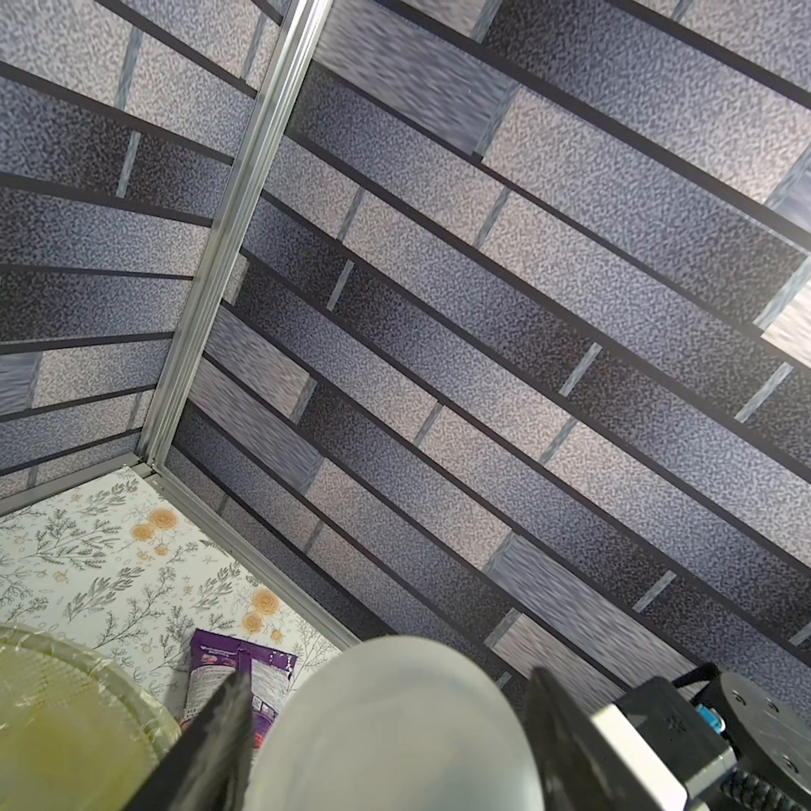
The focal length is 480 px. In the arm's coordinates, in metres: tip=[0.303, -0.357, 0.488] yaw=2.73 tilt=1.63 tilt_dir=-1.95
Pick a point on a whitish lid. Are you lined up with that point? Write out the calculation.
Whitish lid: pixel (395, 746)
Going straight down, the gripper lands at: (383, 688)
Offset right in the picture ~ 0.000 m
Offset up in the picture ~ -0.012 m
Picture right, in the arm's axes = (cos(yaw), sin(yaw)) = (cos(2.73), sin(2.73)) = (-0.916, 0.400)
Picture up, in the arm's axes = (-sin(yaw), cos(yaw)) = (-0.400, -0.916)
Move = offset right * picture right + offset up * picture up = 0.000 * (-0.916, 0.400) + (-0.012) * (-0.400, -0.916) = (0.005, 0.011) m
Goal = tip + move = (0.303, -0.357) + (0.005, 0.011) = (0.308, -0.346) m
Length of the move = sqrt(0.005**2 + 0.011**2) = 0.012 m
Lined up (within 0.02 m)? 0.012 < 0.02, so yes
